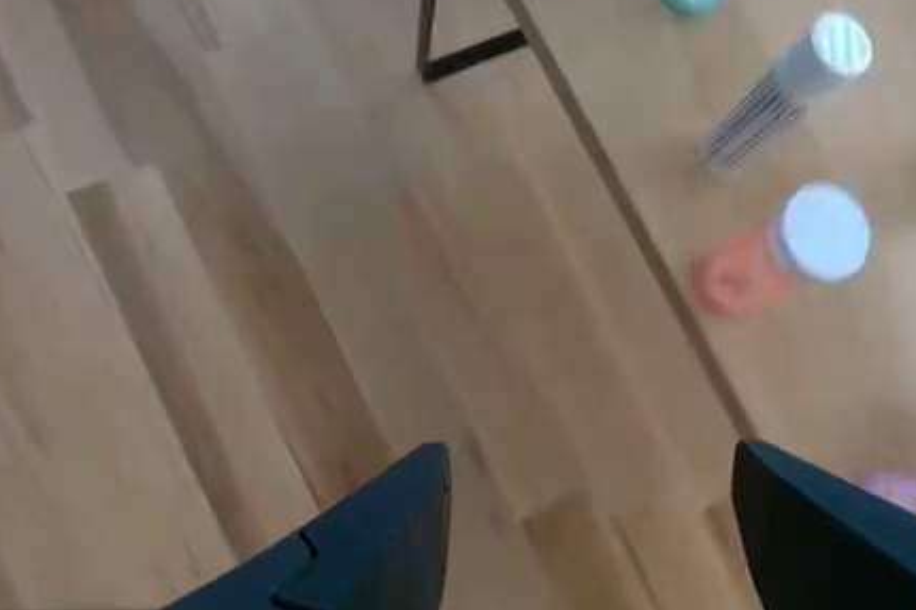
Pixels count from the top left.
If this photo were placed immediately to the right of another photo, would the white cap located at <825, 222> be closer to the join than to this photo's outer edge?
no
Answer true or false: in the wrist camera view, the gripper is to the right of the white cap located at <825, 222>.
false
